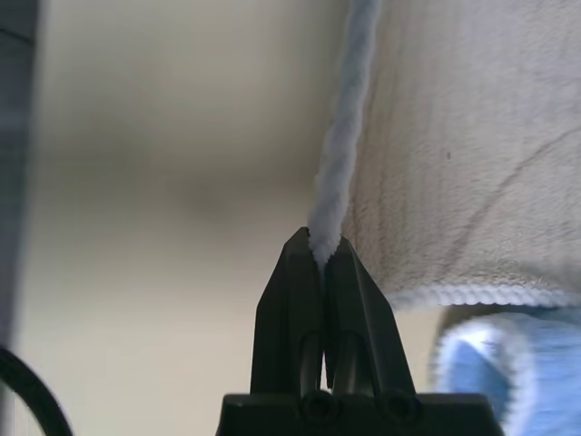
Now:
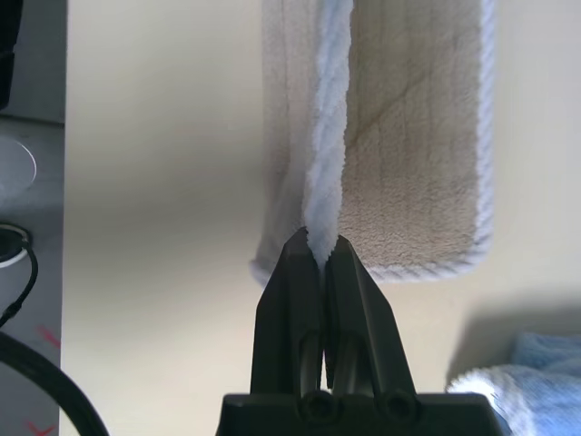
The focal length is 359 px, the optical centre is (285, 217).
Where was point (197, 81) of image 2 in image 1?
out of view
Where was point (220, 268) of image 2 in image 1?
[219, 208]
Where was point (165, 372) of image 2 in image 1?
[148, 321]
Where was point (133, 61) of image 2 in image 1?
out of view
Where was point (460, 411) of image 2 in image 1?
on the gripper
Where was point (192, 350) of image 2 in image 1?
[180, 297]
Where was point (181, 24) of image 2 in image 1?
out of view
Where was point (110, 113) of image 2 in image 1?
[102, 14]
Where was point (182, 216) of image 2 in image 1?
[182, 146]
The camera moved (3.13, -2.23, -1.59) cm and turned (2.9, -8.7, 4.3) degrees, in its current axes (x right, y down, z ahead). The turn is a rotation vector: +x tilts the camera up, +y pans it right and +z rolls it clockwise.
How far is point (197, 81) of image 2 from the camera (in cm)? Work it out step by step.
Same point in image 1: out of view, so can't triangulate
Depth by eye ≈ 19.2 cm
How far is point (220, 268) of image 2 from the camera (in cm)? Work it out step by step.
Same point in image 1: (219, 208)
Lens distortion: small
Corrected for the turn = (219, 208) rotated by (-2.9, 8.7, -4.3) degrees = (274, 229)
Disparity in x = 274 - 220 = 54 px
Pixels from centre = 274 - 285 = -11 px
Depth = (focal length × move right - pixels from centre × move ahead) / disparity = (359 × 3.13 - (-11) × (-1.59)) / 54 = (1123.67 - 17.49) / 54 = 1106.18 / 54 = 20.5 cm
